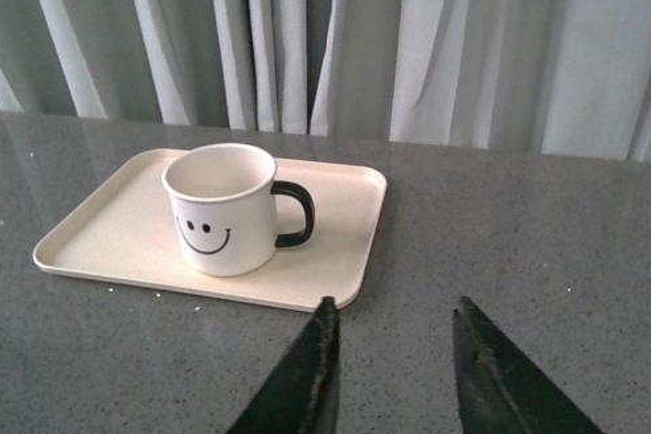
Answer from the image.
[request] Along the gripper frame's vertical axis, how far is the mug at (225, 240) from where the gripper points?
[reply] 18.3 cm down.
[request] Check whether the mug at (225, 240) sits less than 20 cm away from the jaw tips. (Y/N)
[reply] N.
